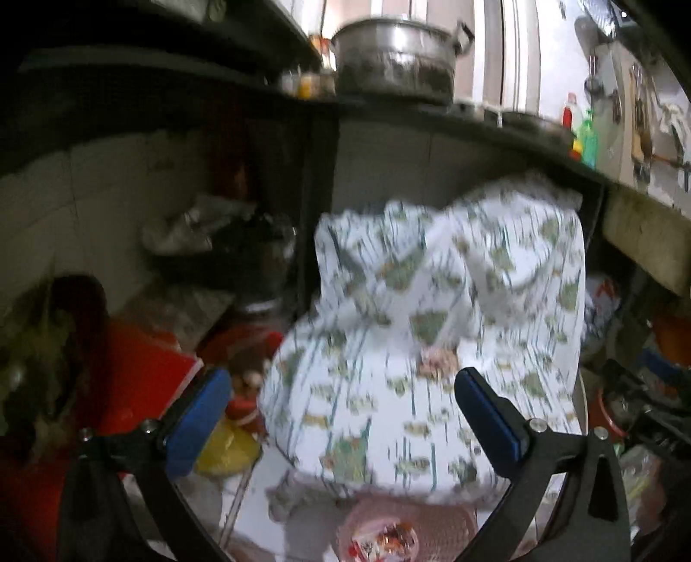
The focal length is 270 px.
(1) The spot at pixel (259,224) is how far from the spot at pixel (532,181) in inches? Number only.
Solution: 26.3
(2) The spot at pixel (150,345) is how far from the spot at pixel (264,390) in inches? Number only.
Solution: 9.1
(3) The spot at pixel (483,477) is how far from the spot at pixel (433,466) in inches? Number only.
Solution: 3.3
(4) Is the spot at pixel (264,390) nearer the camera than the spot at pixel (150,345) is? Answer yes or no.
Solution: no
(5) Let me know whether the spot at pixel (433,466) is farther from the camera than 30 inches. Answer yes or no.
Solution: no
